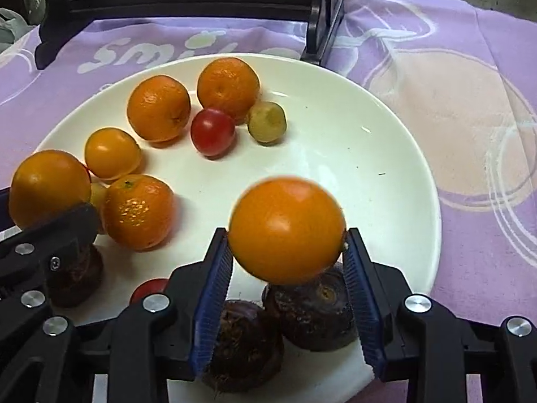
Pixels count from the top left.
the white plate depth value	0.225 m
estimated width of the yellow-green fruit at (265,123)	0.025 m
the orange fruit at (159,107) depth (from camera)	0.214 m
